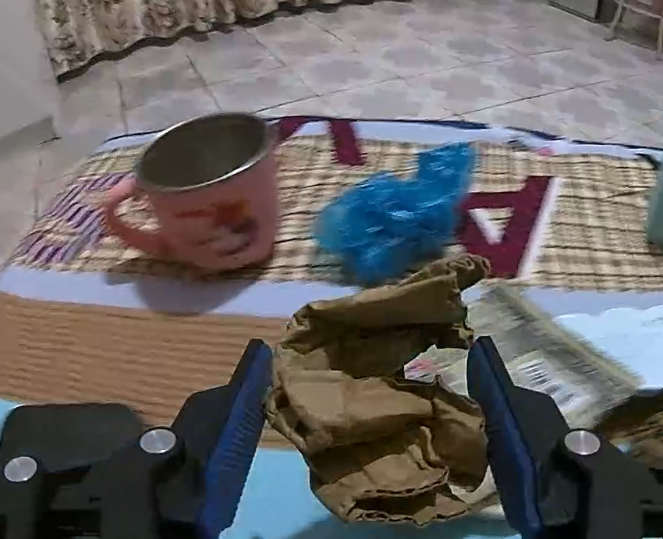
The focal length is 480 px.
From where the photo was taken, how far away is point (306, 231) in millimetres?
297

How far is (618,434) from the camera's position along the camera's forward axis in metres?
0.178

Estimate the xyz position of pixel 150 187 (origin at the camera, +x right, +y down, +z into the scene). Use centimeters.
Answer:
(-9.1, -4.0, 22.8)

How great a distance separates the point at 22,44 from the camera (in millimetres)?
1169

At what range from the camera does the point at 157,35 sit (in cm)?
189.4

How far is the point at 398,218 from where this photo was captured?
9.99 inches

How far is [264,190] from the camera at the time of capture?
0.244 meters

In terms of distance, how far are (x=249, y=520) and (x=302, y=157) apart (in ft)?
0.830

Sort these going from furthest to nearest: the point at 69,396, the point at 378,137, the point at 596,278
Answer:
the point at 378,137
the point at 596,278
the point at 69,396

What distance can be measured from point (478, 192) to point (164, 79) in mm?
1671

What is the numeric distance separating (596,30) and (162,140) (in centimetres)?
257.4

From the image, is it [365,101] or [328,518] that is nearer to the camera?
[328,518]

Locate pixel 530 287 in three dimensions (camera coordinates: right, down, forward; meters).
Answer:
(0.112, 0.011, 0.257)

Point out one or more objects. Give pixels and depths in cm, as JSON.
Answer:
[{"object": "pink mug", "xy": [205, 204], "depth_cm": 22.7}, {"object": "crumpled brown paper wad", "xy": [377, 423], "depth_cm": 9.8}, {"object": "blue plastic bag", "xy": [400, 212], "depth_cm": 25.5}]

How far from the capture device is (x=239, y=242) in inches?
9.87

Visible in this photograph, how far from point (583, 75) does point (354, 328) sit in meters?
1.930

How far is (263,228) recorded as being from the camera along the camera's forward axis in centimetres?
25.6

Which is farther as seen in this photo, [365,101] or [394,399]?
[365,101]
